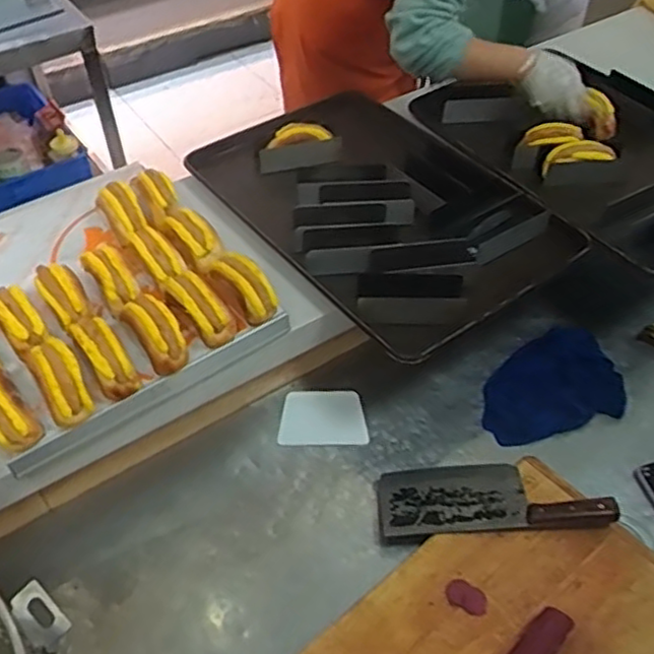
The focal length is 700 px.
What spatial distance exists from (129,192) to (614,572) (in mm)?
834

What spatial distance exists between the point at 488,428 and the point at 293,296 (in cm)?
35.3

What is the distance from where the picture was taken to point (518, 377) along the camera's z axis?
1.099 meters

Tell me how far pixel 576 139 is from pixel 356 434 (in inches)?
24.95

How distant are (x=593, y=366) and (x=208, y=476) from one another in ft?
2.022

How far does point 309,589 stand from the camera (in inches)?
33.75

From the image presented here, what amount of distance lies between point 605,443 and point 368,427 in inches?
13.79

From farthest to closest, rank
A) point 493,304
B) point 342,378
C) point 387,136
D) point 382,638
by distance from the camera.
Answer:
point 387,136, point 342,378, point 493,304, point 382,638

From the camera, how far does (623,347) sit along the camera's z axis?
113.1cm

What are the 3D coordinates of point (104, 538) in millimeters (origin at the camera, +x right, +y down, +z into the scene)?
(-293, 278, 915)

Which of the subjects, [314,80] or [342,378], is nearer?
[342,378]

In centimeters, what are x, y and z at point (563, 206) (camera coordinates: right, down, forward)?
(39.0, -19.9, 115.1)

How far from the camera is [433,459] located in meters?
0.996

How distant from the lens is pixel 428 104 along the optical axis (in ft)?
4.424

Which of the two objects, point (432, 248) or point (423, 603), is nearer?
point (423, 603)

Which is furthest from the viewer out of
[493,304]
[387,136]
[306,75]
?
[306,75]

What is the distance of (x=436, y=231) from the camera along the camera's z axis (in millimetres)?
1083

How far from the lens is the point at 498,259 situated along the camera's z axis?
3.492ft

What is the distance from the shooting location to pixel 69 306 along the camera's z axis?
0.894 meters

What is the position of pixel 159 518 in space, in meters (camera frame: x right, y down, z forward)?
(-0.223, 0.256, 0.930)

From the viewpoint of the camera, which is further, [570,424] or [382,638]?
[570,424]

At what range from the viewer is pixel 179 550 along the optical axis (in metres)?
0.896

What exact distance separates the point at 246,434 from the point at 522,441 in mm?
407
